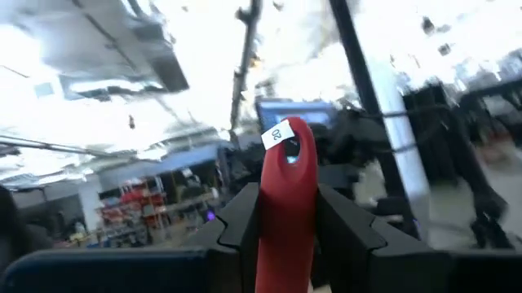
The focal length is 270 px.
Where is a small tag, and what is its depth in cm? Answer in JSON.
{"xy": [280, 133], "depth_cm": 10.1}
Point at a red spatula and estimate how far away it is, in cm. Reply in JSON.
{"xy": [289, 179], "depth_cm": 9.4}
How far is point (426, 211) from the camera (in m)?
1.026
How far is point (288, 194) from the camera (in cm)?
9.3
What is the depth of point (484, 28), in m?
3.677
